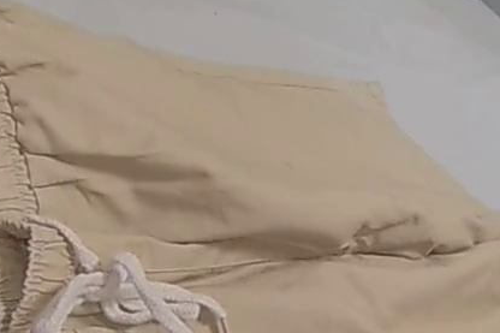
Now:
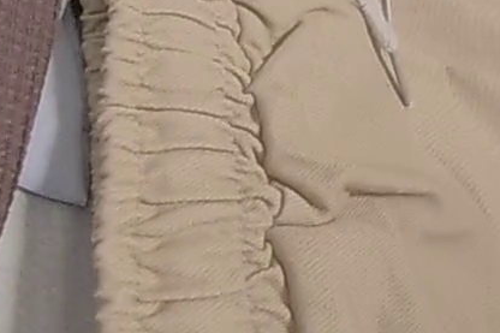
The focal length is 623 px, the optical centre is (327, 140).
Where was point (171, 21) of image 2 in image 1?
out of view
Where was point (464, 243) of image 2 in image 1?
out of view
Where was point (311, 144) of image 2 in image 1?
out of view
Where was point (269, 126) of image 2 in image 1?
out of view
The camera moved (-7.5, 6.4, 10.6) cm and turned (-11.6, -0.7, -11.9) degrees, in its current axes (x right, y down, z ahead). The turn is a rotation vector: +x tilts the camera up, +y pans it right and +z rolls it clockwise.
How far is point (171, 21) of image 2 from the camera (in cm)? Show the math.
Match in image 1: out of view, so can't triangulate
Depth by eye ~ 10.8 cm
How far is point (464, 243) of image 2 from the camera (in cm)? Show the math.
Match in image 1: out of view, so can't triangulate
Depth by eye ~ 15.7 cm
